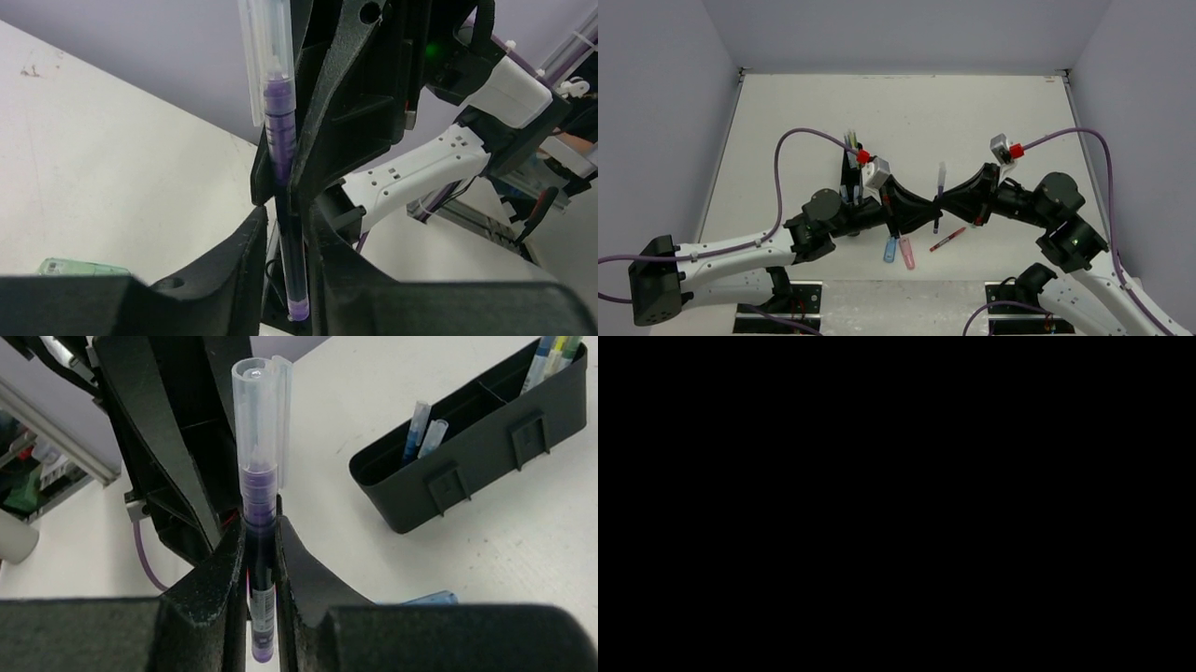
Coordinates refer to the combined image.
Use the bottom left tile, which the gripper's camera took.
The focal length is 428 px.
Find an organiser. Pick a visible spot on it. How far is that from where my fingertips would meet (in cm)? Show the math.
Where the fingertips would meet: at (263, 513), depth ~ 14.9 cm
Organiser: at (476, 456), depth ~ 41.6 cm
Ahead = object depth - fingertip depth = 41.6 - 14.9 = 26.7 cm
Right of the fingertips ~ 20.6 cm
Down from the fingertips ~ -2.3 cm
Straight-line distance = sqrt(ahead**2 + right**2 + down**2) = sqrt(26.7**2 + 20.6**2 + (-2.3)**2) = 33.8 cm
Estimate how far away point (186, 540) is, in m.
0.189
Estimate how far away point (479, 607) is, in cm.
3.4
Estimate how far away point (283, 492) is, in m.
0.607
